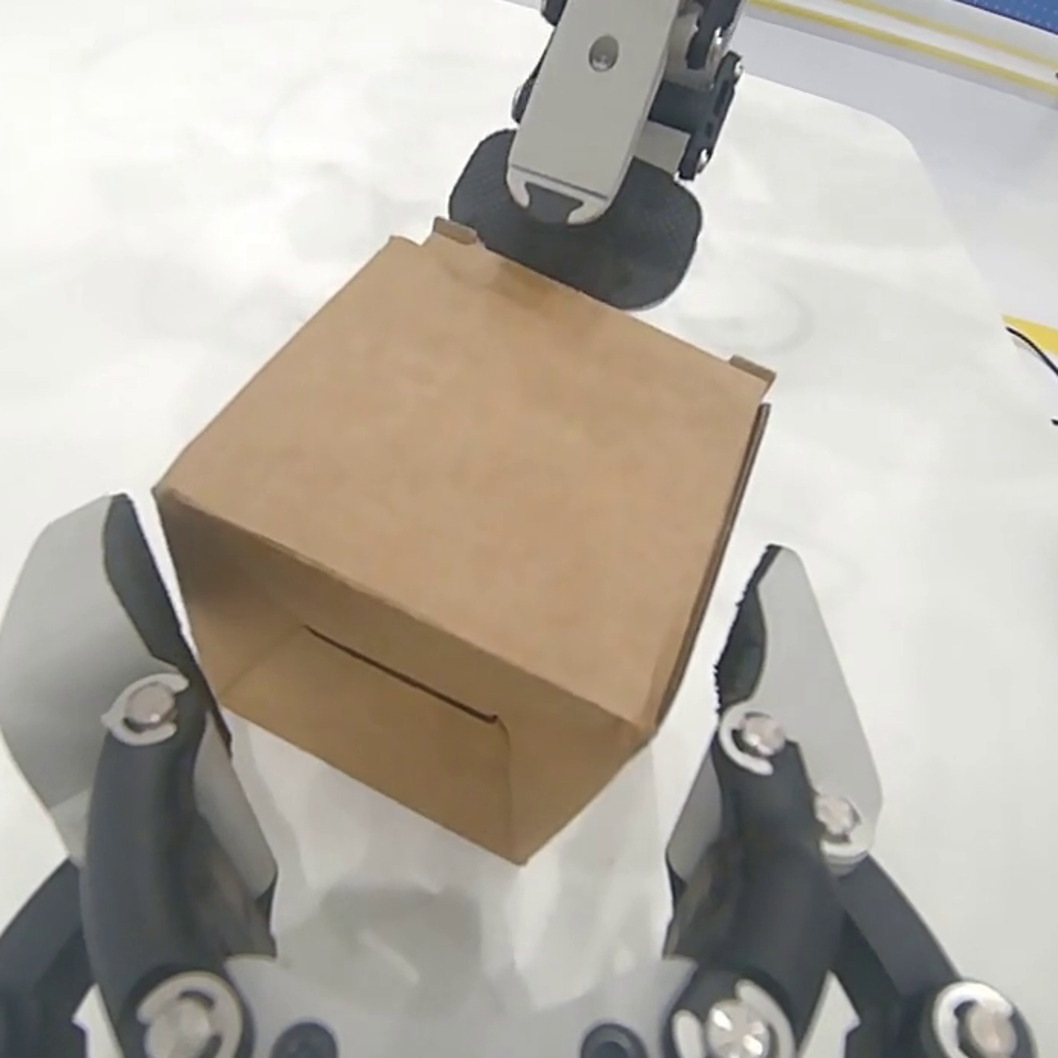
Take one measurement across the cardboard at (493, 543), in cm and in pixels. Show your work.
Physical size ≈ 7.7 cm
Edges: (225, 409), (692, 642)
Apparent size = √((692 − 225)² + (642 − 409)²) = 522 px
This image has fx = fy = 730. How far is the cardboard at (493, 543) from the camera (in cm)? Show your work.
Distance = focal length × physical size / apparent size = 730 × 7.7 / 522 = 10.8 cm
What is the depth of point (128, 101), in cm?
30.4
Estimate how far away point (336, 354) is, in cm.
12.4
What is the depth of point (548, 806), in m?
0.126
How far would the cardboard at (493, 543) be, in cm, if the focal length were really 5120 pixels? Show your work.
Distance = focal length × physical size / apparent size = 5120 × 7.7 / 522 = 75.5 cm
